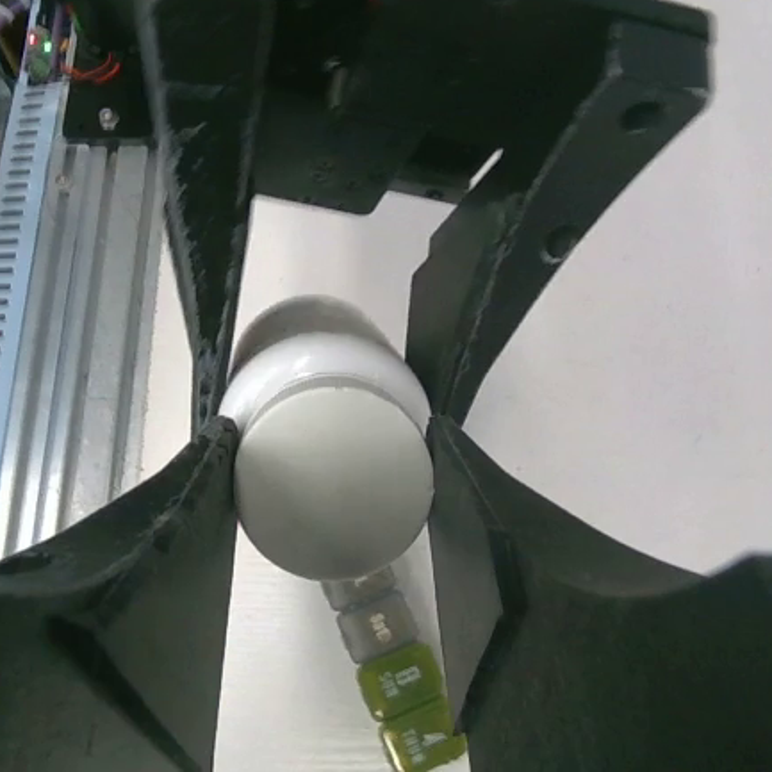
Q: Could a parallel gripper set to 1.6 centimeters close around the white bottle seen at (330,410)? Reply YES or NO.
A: NO
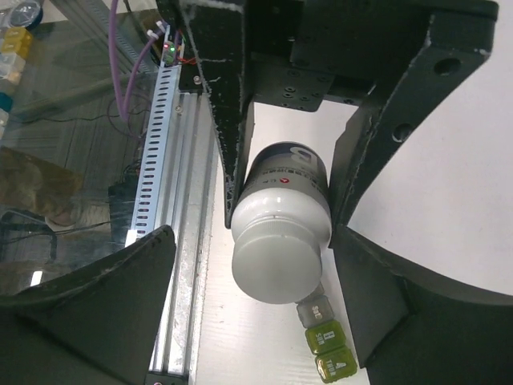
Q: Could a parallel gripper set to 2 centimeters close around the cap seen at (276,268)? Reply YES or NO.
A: NO
